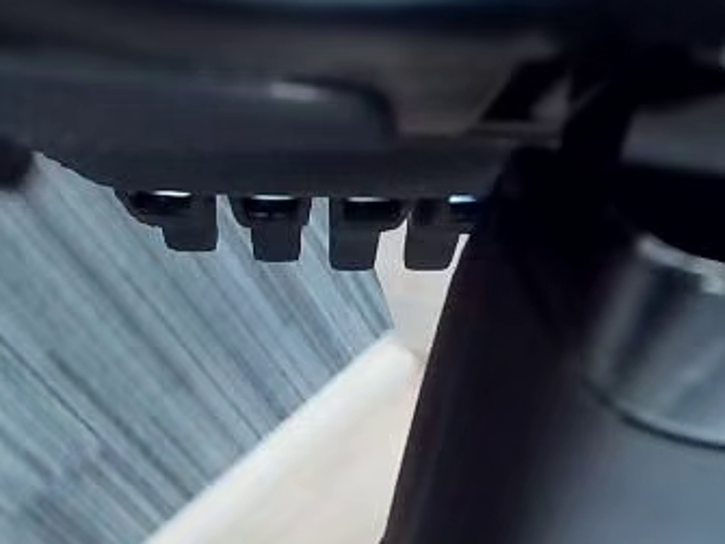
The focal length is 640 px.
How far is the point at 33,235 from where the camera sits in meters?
0.549

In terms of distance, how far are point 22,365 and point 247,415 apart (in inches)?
8.91

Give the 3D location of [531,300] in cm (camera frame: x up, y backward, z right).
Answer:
(-0.2, -4.9, 1.3)

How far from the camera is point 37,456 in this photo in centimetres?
56.9

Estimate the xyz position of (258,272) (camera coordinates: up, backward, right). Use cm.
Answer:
(0.0, -66.0, -10.8)

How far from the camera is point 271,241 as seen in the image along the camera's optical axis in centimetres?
15.6

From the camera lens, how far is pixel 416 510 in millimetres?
63

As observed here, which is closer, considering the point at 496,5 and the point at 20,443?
the point at 496,5

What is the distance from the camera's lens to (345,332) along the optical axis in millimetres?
723

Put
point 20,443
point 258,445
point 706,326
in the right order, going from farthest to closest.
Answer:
point 258,445 > point 20,443 > point 706,326

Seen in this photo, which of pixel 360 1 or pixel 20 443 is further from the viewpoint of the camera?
pixel 20 443

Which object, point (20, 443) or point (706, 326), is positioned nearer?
point (706, 326)

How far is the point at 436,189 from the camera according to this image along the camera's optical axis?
3.15 inches

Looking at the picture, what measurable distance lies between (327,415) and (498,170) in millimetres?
638

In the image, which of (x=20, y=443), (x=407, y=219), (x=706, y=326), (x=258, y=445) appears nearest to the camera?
(x=706, y=326)

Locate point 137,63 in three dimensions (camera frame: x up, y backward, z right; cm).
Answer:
(1.5, -4.7, -1.6)

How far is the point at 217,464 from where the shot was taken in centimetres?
66.2

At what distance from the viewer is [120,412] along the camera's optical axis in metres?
0.603

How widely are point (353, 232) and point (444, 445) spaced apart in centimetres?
8.7

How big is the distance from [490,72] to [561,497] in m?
0.031

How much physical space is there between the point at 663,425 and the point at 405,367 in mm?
666

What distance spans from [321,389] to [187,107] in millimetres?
679

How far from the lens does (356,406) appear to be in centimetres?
67.8
